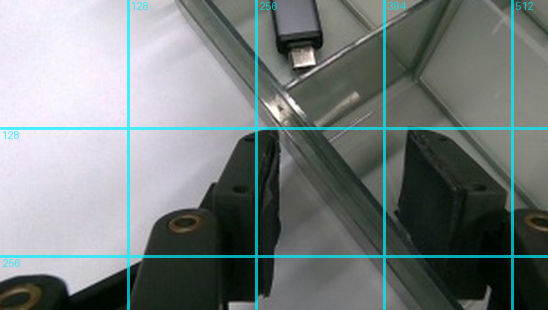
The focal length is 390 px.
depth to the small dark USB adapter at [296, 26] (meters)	0.12
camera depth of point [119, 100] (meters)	0.12
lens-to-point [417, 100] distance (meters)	0.12
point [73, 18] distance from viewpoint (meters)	0.14
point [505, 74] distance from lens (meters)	0.09
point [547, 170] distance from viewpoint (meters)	0.09
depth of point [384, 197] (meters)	0.11
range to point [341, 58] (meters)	0.08
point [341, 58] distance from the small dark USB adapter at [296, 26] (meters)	0.05
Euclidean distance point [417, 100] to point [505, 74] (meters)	0.03
